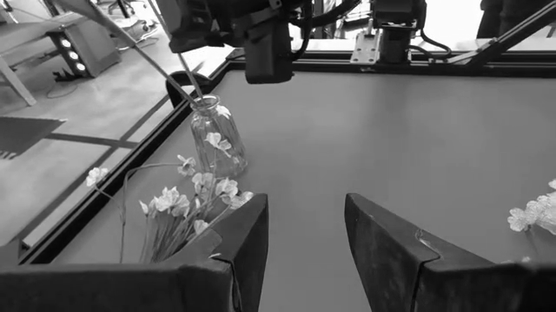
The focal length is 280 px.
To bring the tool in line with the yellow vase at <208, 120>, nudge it left.
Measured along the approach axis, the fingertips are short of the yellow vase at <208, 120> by two hundred forty-five millimetres.
